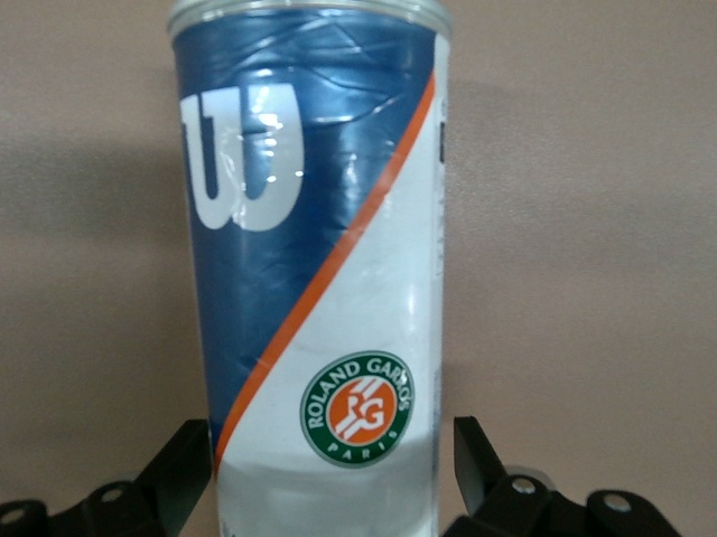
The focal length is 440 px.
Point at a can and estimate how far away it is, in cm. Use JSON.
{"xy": [312, 100], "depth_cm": 9.4}
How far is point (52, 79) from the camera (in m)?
0.145
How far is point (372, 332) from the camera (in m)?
0.106
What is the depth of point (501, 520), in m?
0.092
